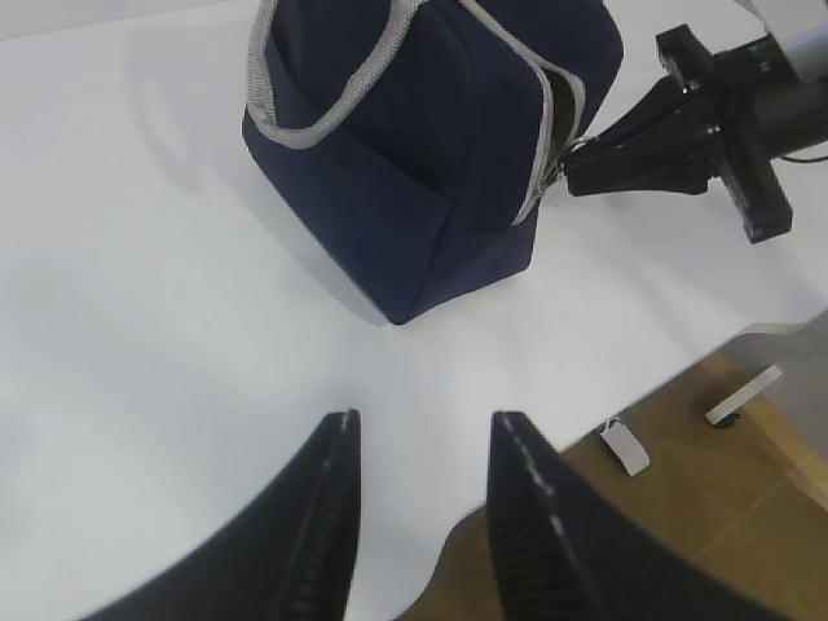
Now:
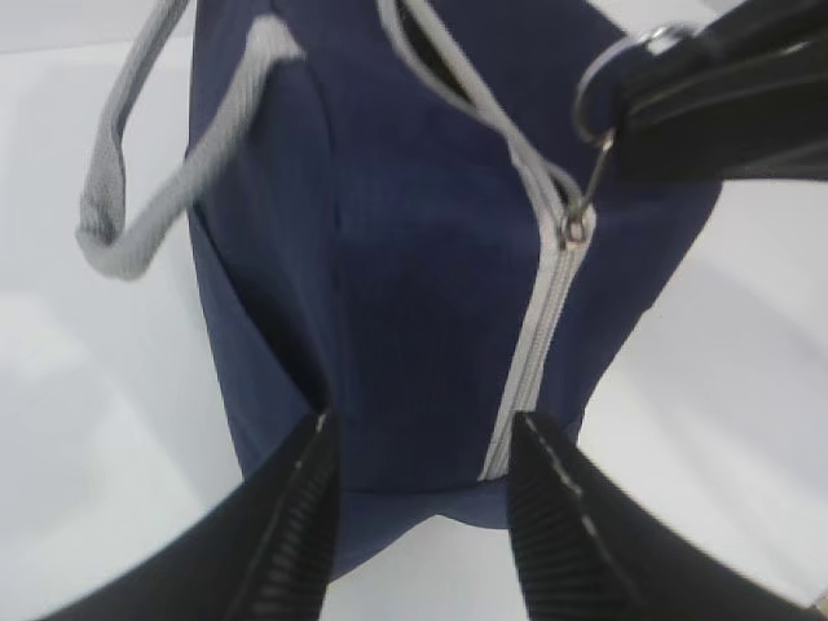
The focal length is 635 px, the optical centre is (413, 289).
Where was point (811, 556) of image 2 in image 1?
[698, 341]
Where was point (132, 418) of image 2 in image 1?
[223, 267]
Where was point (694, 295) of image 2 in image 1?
hidden
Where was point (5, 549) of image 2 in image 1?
[158, 340]
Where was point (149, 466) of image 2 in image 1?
[239, 294]
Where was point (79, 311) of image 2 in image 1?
[175, 203]
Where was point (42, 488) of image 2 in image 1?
[173, 307]
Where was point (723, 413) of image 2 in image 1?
[639, 254]
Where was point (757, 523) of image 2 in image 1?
[658, 321]
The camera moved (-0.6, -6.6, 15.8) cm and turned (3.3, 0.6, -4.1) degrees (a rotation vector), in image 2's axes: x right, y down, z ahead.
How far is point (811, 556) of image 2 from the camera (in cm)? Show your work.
In image 1: (698, 341)
Lens distortion: small
With the camera's turn undone = (698, 341) rotated by (-3.3, -0.6, 4.1) degrees = (686, 398)
Disparity in y = 398 − 556 = -158 px
Pixels from centre = 398 − 289 = 109 px
Depth = (focal length × move down − pixels from centre × move ahead) / disparity = (635 × (-6.6) − 109 × 15.8) / (-158) = (-4191 − 1722.2) / (-158) = -5913.2 / (-158) = 37.4 cm
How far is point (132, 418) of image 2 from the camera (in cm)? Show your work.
In image 1: (223, 267)
Lens distortion: small
With the camera's turn undone = (223, 267) rotated by (-3.3, -0.6, 4.1) degrees = (217, 290)
Disparity in y = 290 − 418 = -128 px
Pixels from centre = 290 − 289 = 1 px
Depth = (focal length × move down − pixels from centre × move ahead) / disparity = (635 × (-6.6) − 1 × 15.8) / (-128) = (-4191 − 15.8) / (-128) = -4206.8 / (-128) = 32.9 cm
